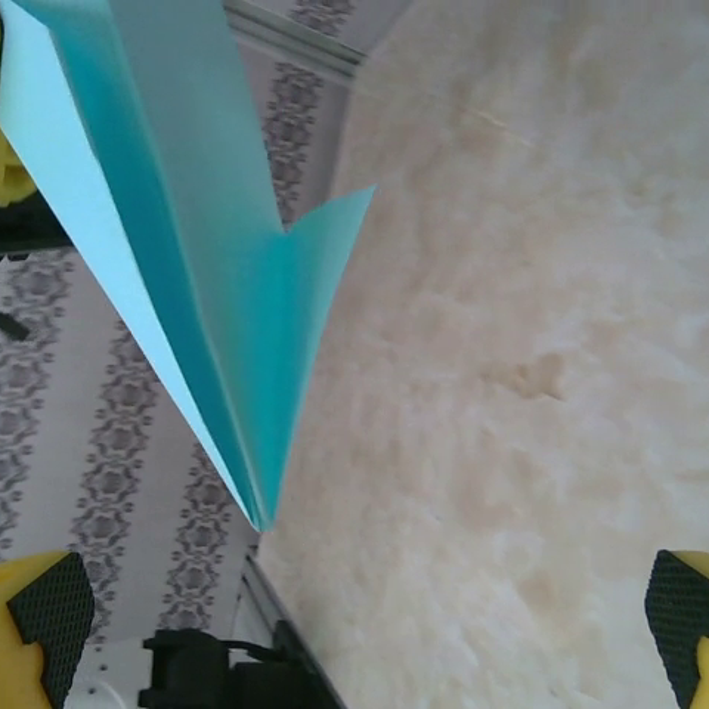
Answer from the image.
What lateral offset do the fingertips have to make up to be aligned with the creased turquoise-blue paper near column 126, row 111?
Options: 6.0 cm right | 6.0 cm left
6.0 cm left
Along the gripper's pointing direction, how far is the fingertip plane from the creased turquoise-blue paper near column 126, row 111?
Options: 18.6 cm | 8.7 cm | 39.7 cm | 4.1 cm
8.7 cm
